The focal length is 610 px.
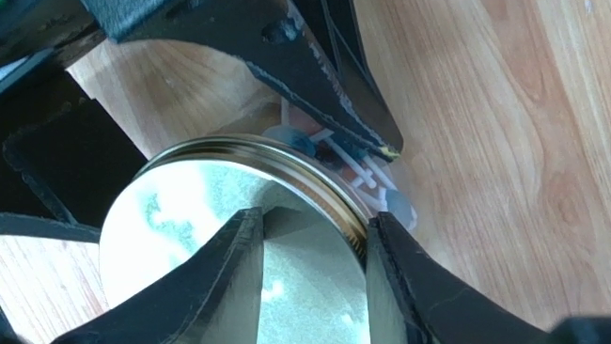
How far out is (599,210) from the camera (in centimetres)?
19.0

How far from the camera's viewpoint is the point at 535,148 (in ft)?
0.624

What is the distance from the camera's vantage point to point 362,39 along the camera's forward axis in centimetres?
19.7

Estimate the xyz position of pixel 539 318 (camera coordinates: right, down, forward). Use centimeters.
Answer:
(8.0, 5.0, 20.9)

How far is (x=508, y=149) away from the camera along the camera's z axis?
7.61 inches

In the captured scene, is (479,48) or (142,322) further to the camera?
(479,48)

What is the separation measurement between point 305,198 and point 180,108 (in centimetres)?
10.1

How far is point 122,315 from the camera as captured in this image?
85mm

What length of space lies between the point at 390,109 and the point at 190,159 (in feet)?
0.257

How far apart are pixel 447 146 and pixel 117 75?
12.7 cm

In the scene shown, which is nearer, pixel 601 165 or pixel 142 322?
pixel 142 322

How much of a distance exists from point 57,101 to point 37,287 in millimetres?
123

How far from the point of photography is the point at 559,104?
0.184m

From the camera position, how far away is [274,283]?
0.156 metres

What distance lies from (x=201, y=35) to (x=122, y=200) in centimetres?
6.5

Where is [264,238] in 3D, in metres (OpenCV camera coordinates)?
(-0.010, 0.016, 0.152)

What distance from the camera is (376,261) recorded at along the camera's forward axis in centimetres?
11.6

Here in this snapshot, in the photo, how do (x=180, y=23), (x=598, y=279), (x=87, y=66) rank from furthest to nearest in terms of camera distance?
(x=87, y=66) > (x=598, y=279) > (x=180, y=23)

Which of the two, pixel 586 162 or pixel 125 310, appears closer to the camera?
pixel 125 310

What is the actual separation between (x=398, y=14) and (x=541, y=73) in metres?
0.048

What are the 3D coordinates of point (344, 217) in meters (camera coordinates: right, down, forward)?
(0.009, 0.011, 0.146)

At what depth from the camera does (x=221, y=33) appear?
11.8 centimetres

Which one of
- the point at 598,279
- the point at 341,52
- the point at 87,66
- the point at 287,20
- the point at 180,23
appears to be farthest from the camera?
the point at 87,66
